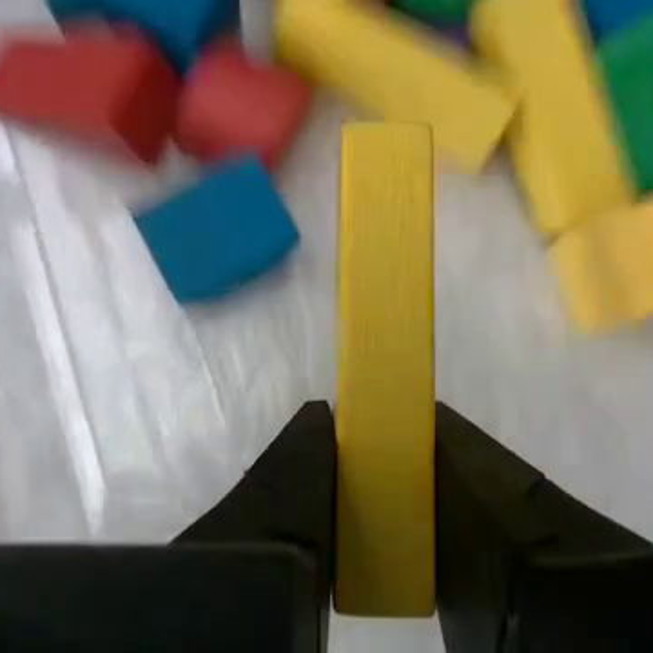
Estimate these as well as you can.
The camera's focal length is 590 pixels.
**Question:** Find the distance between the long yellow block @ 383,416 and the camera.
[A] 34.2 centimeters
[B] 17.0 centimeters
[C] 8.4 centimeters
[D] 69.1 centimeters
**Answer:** C

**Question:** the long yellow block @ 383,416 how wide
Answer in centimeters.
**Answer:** 1.4 centimeters

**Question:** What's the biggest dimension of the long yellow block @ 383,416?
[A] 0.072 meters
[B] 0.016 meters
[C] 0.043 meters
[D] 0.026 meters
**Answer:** A

